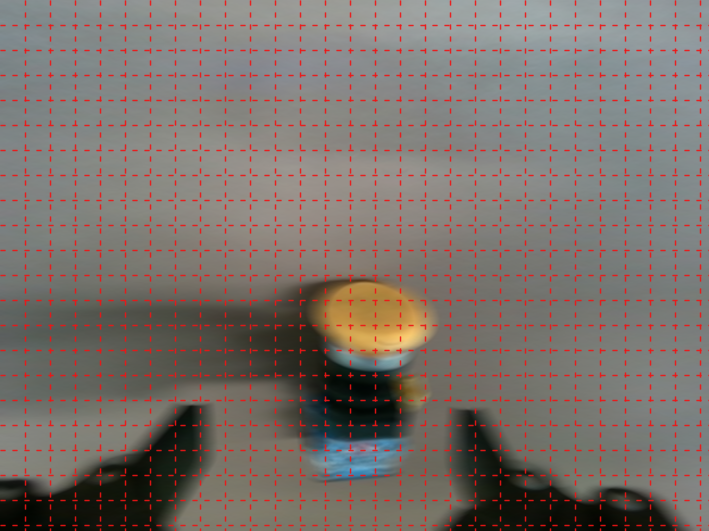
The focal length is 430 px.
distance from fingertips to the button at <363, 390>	24 mm
